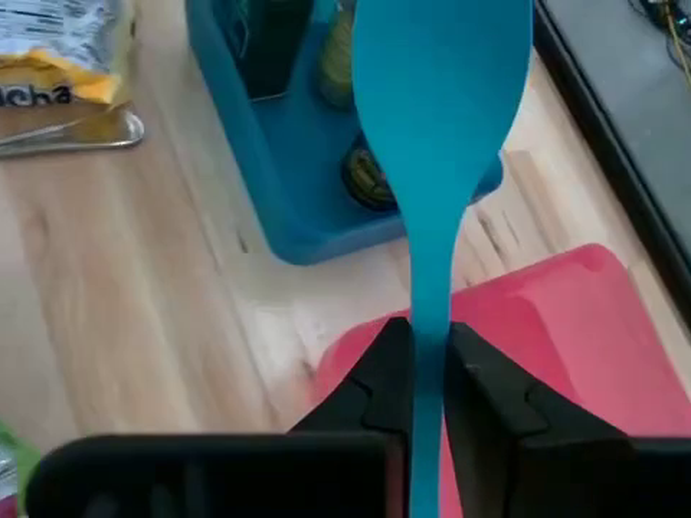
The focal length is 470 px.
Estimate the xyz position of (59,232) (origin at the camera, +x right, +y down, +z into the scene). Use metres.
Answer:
(-0.134, -0.013, 0.234)

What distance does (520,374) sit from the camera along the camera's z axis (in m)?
0.07

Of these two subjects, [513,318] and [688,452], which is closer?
[688,452]

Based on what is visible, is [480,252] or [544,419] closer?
[544,419]

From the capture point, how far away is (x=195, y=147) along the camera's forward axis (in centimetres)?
27.1

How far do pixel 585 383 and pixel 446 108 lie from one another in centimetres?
26.7

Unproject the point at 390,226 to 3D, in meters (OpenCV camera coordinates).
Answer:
(0.023, -0.016, 0.229)

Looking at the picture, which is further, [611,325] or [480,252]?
[480,252]

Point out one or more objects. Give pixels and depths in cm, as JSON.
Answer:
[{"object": "blue tray", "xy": [285, 202], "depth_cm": 20.4}, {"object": "teal spoon", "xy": [438, 130], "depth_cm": 9.2}]

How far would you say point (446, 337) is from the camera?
0.09m

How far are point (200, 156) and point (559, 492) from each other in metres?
0.26

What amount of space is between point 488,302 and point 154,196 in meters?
0.21

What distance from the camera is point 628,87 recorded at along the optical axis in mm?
1994

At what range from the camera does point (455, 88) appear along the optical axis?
0.293ft

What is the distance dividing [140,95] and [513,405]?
10.71 inches

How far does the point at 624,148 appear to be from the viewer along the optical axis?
0.37 m

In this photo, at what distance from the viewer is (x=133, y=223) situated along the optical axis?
246mm

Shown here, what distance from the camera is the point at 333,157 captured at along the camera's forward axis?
0.30 metres
